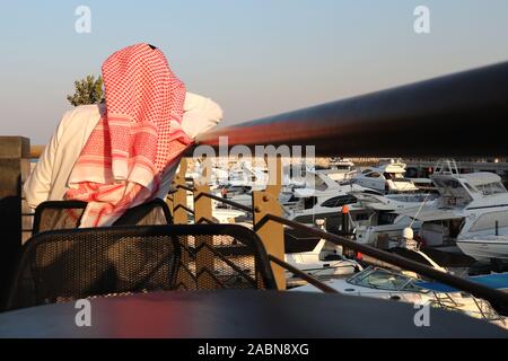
depth of the red and white checkered keffiyeh	2.95 meters.
